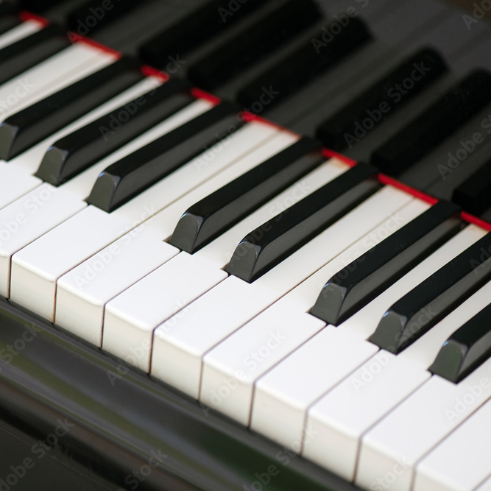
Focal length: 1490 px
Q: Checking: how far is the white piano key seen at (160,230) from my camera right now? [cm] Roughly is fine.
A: 64 cm
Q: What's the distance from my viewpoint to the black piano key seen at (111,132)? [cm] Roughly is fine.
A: 68 cm
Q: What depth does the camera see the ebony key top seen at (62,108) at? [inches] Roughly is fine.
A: 27 in
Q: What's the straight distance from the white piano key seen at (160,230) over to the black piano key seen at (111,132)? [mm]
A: 67 mm
